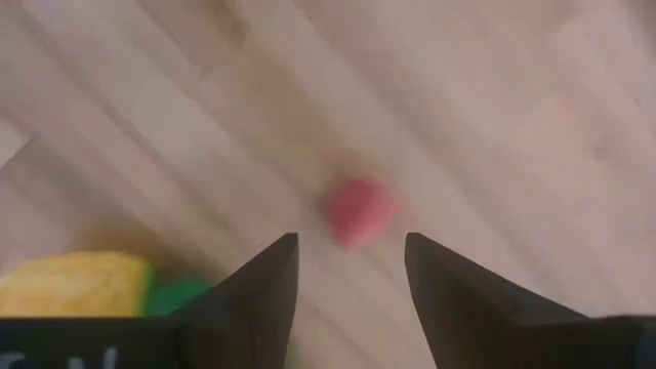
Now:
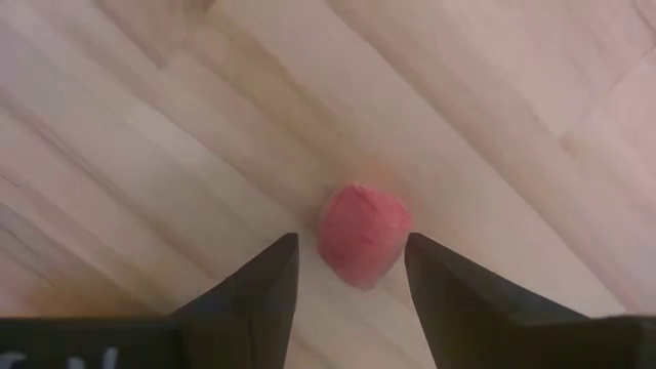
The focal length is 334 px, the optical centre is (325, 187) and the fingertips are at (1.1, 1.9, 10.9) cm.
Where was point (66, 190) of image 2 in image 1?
[124, 157]
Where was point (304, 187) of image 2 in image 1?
[310, 175]
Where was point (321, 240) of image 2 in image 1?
[323, 216]
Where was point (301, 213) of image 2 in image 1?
[306, 196]
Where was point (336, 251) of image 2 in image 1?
[332, 224]
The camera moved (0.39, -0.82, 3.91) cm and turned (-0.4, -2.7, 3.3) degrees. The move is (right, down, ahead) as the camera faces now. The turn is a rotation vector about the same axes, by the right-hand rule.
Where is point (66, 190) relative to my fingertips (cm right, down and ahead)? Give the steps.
Match in image 1: (124, 157)
Lens distortion: small
With the camera's turn undone = (124, 157) rotated by (0.4, 2.7, -3.3) degrees = (143, 166)
Parallax in x = 143 − 66 = 77 px
Pixels from centre = 143 − 325 = -182 px
Depth = (focal length × move right − pixels from centre × move ahead) / parallax = (334 × 0.39 − (-182) × 3.91) / 77 = (130.26 − (-711.62)) / 77 = 841.88 / 77 = 10.9 cm
Right of the camera = (x − centre x) × depth / focal length = (66 − 325) × 10.9 / 334 = -8.5 cm
Down from the camera = (y − centre y) × depth / focal length = (190 − 187) × 10.9 / 334 = 0.1 cm
Offset = (right, down, depth) − fingertips = (-8.5, 0.1, 10.9) − (1.1, 1.9, 10.9) = (-9.6, -1.8, 0.0) cm
Between the fingers? no
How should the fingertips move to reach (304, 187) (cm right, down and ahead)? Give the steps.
Match in image 1: (310, 175)
Lens distortion: small, but the shift is too small to rely on once the turn is undone
Depth by eye ≈ 11.5 cm
Right of the camera = (x − centre x) × depth / focal length = (304 − 325) × 11.5 / 334 = -0.7 cm
Down from the camera = (y − centre y) × depth / focal length = (187 − 187) × 11.5 / 334 = 0.0 cm
Offset = (right, down, depth) − fingertips = (-0.7, 0.0, 11.5) − (1.1, 1.9, 10.9) = (-1.8, -1.9, 0.6) cm
Between the fingers? maybe
